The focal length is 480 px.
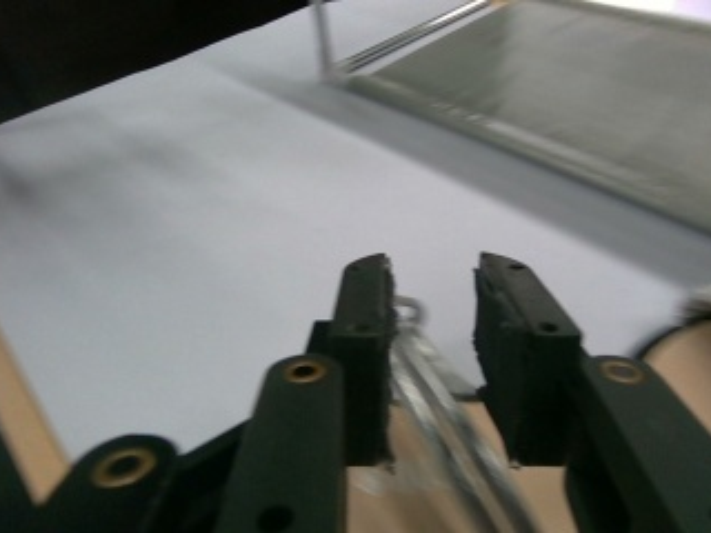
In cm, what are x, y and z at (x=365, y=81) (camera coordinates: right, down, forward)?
(0.8, -14.6, 38.0)

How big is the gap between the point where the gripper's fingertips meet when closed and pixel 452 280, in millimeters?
135

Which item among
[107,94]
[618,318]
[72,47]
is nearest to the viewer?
[618,318]

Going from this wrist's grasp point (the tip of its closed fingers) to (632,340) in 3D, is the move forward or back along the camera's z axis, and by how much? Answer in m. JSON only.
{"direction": "forward", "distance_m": 0.093}

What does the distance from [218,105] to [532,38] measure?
27.7 cm

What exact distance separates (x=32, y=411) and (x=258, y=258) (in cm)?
12.3

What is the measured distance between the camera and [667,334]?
19.4 cm

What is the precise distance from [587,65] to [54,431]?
16.61 inches

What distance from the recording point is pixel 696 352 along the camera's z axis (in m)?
0.180

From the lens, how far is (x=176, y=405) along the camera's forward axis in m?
0.216

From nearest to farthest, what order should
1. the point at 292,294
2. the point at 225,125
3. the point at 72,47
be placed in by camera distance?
the point at 292,294 < the point at 225,125 < the point at 72,47

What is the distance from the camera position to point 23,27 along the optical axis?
93.7 centimetres

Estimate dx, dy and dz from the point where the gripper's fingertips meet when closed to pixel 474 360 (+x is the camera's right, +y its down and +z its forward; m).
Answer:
(0.035, 0.035, 0.098)

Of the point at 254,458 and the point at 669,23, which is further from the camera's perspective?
the point at 669,23

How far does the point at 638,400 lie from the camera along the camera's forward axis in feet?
0.199

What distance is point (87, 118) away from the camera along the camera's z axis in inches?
16.10

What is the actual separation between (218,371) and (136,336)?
0.052m

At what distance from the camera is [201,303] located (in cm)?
25.5

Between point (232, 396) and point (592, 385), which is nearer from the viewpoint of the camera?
point (592, 385)

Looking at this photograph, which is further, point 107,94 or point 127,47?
point 127,47

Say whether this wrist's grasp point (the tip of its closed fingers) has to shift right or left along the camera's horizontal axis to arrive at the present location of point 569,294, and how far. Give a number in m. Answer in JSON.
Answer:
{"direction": "right", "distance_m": 0.086}

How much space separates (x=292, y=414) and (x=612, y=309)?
201mm

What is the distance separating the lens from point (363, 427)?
0.077 meters

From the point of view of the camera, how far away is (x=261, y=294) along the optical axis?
254mm

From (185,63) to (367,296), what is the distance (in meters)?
0.454

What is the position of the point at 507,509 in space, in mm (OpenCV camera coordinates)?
(26, 42, 81)

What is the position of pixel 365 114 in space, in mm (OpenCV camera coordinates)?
(8, -114, 363)
